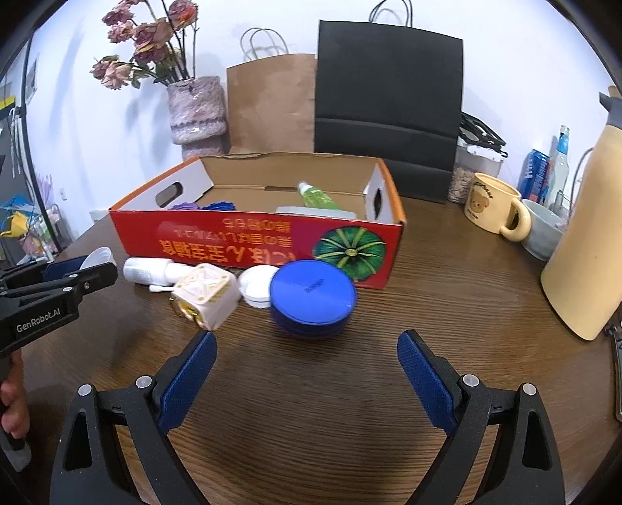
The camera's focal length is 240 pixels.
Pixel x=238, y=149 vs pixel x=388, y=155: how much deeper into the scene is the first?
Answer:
11.0 cm
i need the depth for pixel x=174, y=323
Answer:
17.9 cm
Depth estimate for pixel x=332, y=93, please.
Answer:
32.6 cm
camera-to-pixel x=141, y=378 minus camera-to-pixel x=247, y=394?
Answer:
-7.4 cm
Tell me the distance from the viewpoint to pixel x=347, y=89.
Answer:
31.6 cm
